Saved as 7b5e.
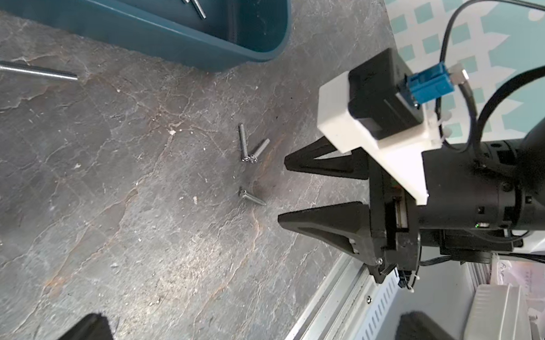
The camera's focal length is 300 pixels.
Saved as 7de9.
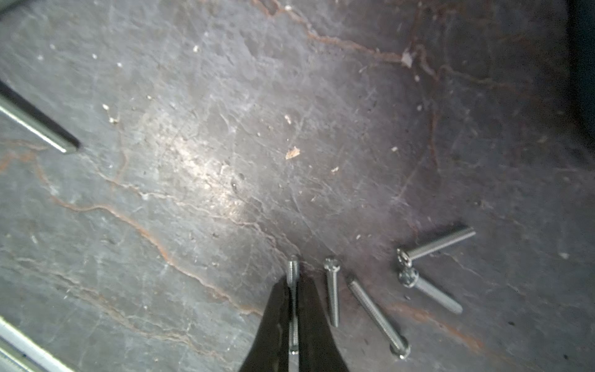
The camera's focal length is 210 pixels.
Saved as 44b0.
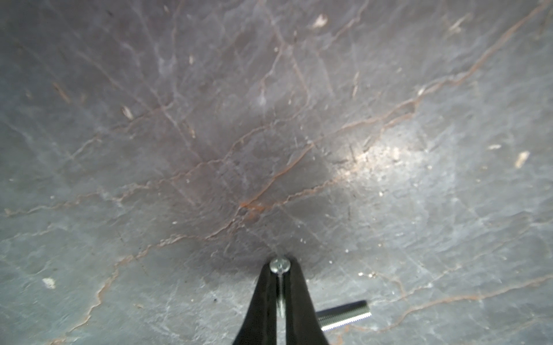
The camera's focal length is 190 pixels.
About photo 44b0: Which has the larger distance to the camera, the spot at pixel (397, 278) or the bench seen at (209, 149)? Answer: the spot at pixel (397, 278)
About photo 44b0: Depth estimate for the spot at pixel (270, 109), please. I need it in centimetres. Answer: ~6.6cm
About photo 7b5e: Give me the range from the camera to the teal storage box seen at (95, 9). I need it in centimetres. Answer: ~14.1cm
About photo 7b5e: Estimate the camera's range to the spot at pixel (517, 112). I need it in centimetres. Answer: ~59.7cm
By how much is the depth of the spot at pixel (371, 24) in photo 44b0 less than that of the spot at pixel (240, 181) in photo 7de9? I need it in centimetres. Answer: 3.4cm
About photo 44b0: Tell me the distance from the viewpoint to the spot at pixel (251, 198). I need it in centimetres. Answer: ~7.9cm
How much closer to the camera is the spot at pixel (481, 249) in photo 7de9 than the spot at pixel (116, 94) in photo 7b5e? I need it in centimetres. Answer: 10.4cm
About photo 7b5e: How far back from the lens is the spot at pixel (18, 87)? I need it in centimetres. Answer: ~16.0cm
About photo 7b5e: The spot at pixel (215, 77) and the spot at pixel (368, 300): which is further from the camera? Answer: the spot at pixel (368, 300)
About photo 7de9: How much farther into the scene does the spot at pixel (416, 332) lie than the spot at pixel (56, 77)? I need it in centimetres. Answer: ~2.3cm
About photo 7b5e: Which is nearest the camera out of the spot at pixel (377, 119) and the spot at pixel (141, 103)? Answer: the spot at pixel (377, 119)
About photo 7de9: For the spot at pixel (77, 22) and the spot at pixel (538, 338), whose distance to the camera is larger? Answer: the spot at pixel (538, 338)
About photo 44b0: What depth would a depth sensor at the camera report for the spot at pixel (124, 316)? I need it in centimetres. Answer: ~10.8cm
